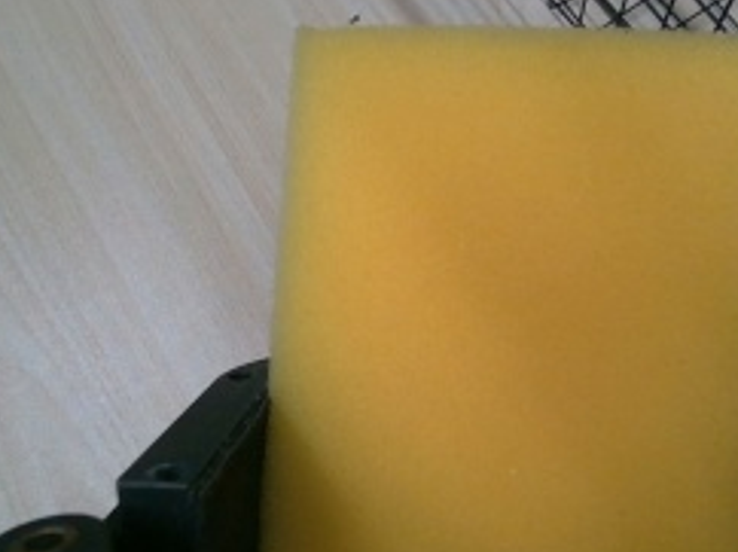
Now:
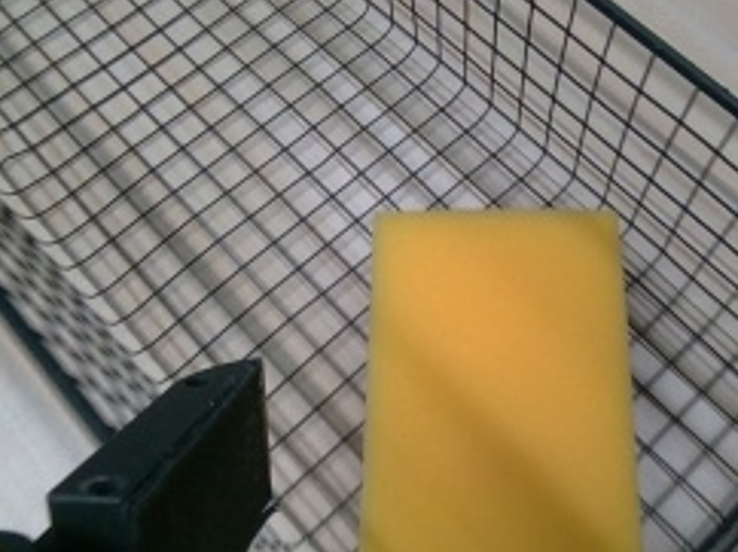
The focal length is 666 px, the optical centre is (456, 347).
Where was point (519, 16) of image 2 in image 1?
out of view
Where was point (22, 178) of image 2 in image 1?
out of view
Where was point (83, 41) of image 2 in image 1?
out of view
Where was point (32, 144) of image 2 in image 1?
out of view
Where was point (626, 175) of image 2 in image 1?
out of view
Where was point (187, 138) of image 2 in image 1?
out of view
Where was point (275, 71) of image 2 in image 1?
out of view
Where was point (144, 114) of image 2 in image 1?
out of view
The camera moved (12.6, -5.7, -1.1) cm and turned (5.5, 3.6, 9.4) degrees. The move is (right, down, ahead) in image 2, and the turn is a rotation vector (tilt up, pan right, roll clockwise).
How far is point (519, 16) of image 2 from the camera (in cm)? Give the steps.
Match in image 1: out of view, so can't triangulate
Estimated depth ~ 25.1 cm
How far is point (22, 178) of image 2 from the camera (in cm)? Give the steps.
Match in image 1: out of view, so can't triangulate
Estimated depth ~ 23.1 cm
